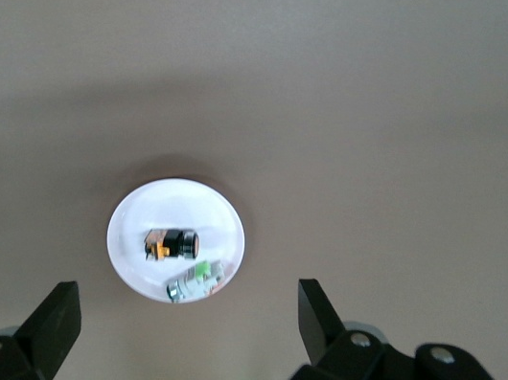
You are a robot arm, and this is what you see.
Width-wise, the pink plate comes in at 186 millimetres.
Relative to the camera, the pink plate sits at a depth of 503 millimetres.
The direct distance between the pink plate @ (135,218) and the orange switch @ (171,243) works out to 63 millimetres.
